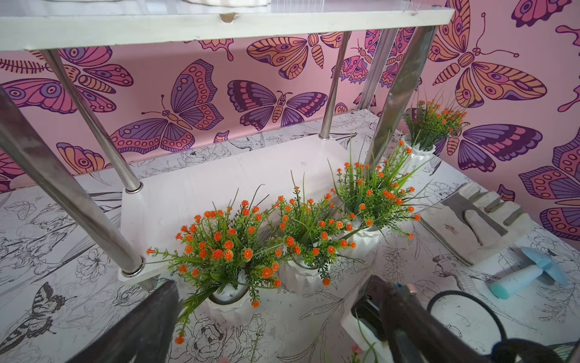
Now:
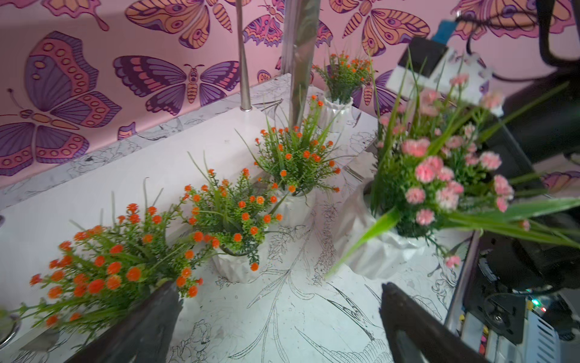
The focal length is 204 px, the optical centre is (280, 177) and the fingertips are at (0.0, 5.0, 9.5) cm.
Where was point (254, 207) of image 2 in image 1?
[329, 230]
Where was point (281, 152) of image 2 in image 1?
[362, 186]
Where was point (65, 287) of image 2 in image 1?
[194, 247]
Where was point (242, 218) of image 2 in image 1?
[320, 236]
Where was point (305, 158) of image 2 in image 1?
[386, 198]
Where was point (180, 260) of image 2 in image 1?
[269, 255]
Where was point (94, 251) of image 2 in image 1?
[210, 228]
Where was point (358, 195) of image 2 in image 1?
[427, 247]
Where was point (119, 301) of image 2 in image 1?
[222, 271]
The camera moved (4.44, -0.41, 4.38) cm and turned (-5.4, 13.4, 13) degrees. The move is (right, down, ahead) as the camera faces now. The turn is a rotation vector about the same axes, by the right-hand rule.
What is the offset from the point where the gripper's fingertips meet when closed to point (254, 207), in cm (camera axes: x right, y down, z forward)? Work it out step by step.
In image 1: (329, 230)
Lens distortion: small
Without the rotation = (329, 230) rotated by (5.4, -13.4, -13) degrees = (288, 202)
Disparity in x = 288 − 254 = 34 px
Pixels from centre = 288 − 280 = 8 px
Depth = (focal length × move right − pixels from centre × move ahead) ÷ disparity = (204 × 4.44 − 8 × 4.38) ÷ 34 = (905.76 − 35.04) ÷ 34 = 870.72 ÷ 34 = 25.6 cm
Right of the camera ≈ -3.3 cm
Down from the camera ≈ 3.6 cm
From the fingertips = (right, down, depth) − fingertips = (-3.3, 3.6, 25.6) − (0.0, 5.0, 9.5) = (-3.3, -1.4, 16.1) cm
Would the fingertips close on that exact spot? no
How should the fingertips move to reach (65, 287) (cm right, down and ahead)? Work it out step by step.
In image 1: (194, 247)
Lens distortion: small
Without the rotation = (194, 247) rotated by (5.4, -13.4, -13) degrees = (154, 258)
Disparity in x = 154 − 65 = 89 px
Pixels from centre = 154 − 280 = -126 px
Depth = (focal length × move right − pixels from centre × move ahead) ÷ disparity = (204 × 4.44 − (-126) × 4.38) ÷ 89 = (905.76 − (-551.88)) ÷ 89 = 1457.64 ÷ 89 = 16.4 cm
Right of the camera ≈ -17.4 cm
Down from the camera ≈ 8.3 cm
From the fingertips = (right, down, depth) − fingertips = (-17.4, 8.3, 16.4) − (0.0, 5.0, 9.5) = (-17.4, 3.3, 6.9) cm
Would the fingertips close on that exact spot? no
